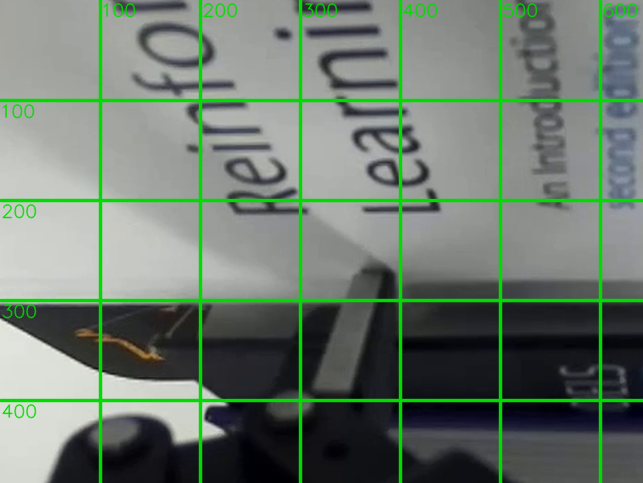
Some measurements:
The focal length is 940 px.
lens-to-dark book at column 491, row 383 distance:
7 inches
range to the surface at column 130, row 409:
17 inches
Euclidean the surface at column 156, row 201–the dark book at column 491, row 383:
3 inches
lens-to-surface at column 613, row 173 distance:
5 inches
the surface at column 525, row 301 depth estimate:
6 inches
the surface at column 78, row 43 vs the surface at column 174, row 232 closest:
The surface at column 78, row 43
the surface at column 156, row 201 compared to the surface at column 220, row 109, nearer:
The surface at column 220, row 109
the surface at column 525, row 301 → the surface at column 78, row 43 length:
3 inches
